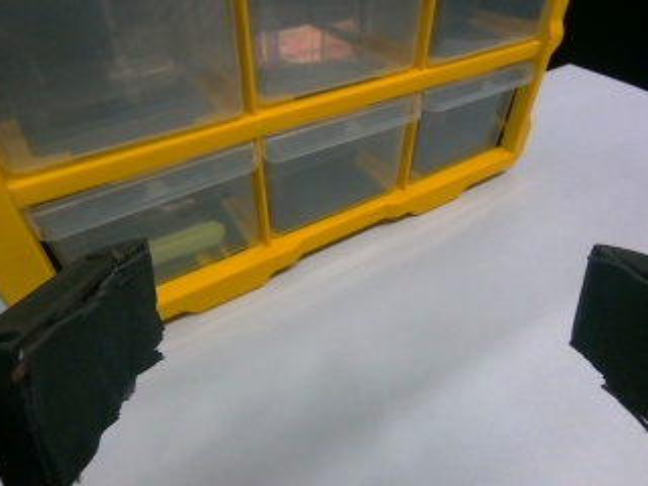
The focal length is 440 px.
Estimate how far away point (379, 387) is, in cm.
25.0
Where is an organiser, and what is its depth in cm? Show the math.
Position in the image: (185, 207)
Edges: (56, 256), (252, 199)
Size in pixels = sqrt((252 - 56)^2 + (256 - 199)^2) = 204 px
Physical size: about 10.9 cm
Depth = focal length * physical size / size in pixels = 440 * 10.9 / 204 = 23.5 cm
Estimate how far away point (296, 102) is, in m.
0.25
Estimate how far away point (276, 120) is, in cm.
24.3
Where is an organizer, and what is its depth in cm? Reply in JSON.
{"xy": [227, 128], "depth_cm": 22.9}
